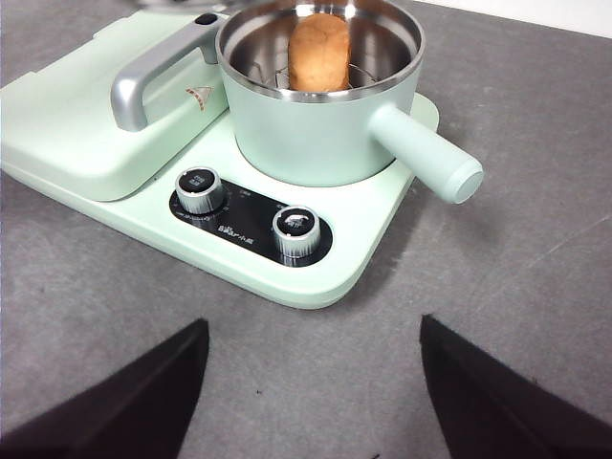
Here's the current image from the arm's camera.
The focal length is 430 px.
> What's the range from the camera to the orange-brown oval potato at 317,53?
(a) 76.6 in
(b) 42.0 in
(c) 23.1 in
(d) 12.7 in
d
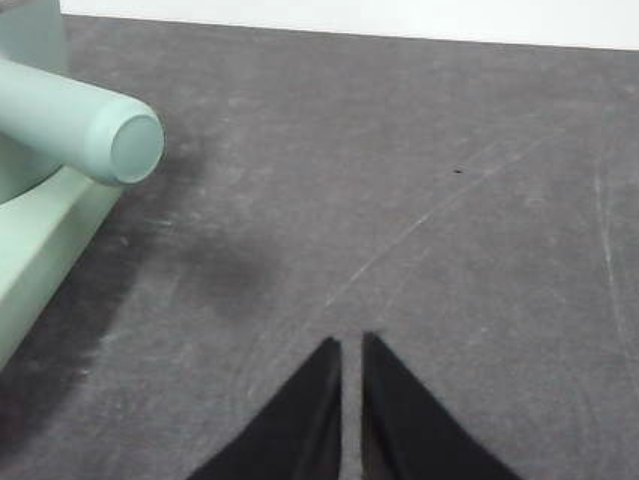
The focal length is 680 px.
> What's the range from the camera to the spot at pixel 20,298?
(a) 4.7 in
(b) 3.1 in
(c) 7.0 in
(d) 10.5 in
d
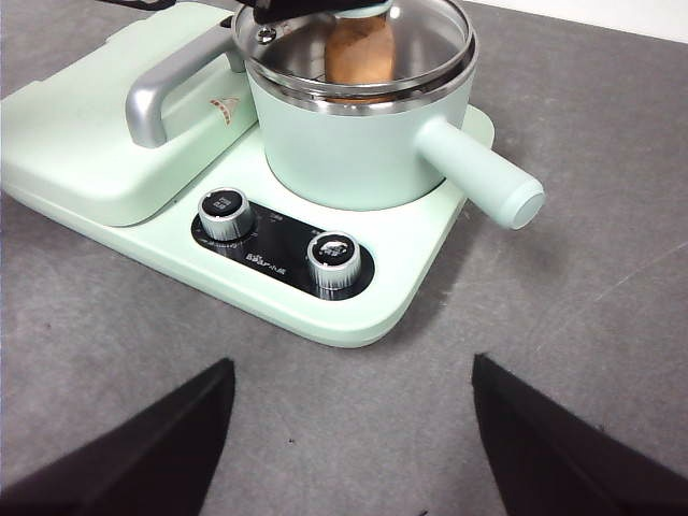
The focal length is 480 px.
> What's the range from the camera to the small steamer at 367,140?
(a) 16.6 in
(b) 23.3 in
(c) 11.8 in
c
